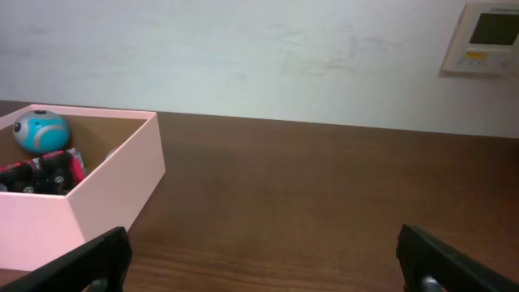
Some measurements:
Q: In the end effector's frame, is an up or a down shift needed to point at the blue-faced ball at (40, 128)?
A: Down
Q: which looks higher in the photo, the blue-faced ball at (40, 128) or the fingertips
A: The blue-faced ball at (40, 128)
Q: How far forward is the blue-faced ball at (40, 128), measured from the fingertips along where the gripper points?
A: ~24.4 cm
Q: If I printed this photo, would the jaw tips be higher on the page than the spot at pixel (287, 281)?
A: Yes
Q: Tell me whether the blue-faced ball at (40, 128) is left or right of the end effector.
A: Left
